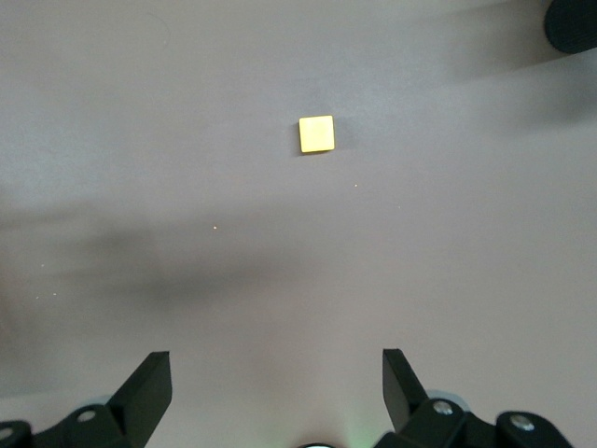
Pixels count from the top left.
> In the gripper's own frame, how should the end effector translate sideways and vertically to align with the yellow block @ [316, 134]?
Right: 4cm, then up: 15cm.
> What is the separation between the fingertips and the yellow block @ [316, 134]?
42cm.
